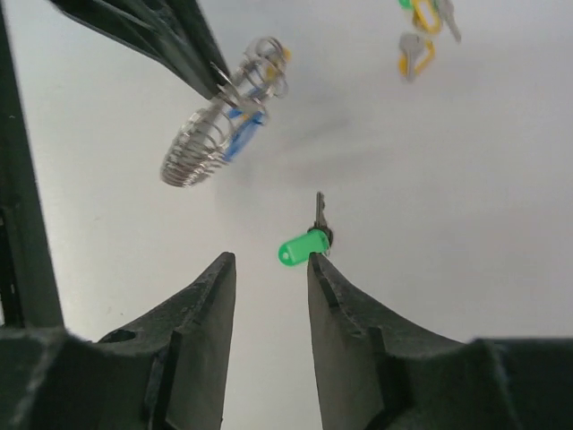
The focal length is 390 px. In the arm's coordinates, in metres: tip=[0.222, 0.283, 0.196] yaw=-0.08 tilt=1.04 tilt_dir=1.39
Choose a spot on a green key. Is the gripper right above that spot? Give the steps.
Green key: at (310, 242)
Spot straight below the gripper: (232, 265)
Gap right in the image ≈ 0.069 m
Gap up in the image ≈ 0.022 m
Image right, in the arm's axes = (cos(yaw), sin(yaw)) = (cos(-0.08), sin(-0.08)) = (0.997, -0.080)
Image up, in the arm's axes = (-sin(yaw), cos(yaw)) = (0.080, 0.997)
Move = gap right · image right + gap up · image up = 0.069 · (0.997, -0.080) + 0.022 · (0.080, 0.997) = (0.071, 0.016) m
New position = tip + move = (0.222, 0.283) + (0.071, 0.016) = (0.293, 0.299) m
Length of the move = √(0.071² + 0.016²) = 0.073 m
Lined up (within 0.02 m)? 0.073 ≥ 0.02, so no
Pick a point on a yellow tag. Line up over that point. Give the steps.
Yellow tag: at (429, 20)
Spot straight below the gripper: (232, 265)
Gap right in the image ≈ 0.207 m
Gap up in the image ≈ 0.262 m
Image right, in the arm's axes = (cos(yaw), sin(yaw)) = (cos(-0.08), sin(-0.08)) = (0.997, -0.080)
Image up, in the arm's axes = (-sin(yaw), cos(yaw)) = (0.080, 0.997)
Move = gap right · image right + gap up · image up = 0.207 · (0.997, -0.080) + 0.262 · (0.080, 0.997) = (0.227, 0.245) m
New position = tip + move = (0.222, 0.283) + (0.227, 0.245) = (0.449, 0.528) m
Length of the move = √(0.227² + 0.245²) = 0.334 m
Lined up before moving (within 0.02 m)? 0.334 ≥ 0.02, so no
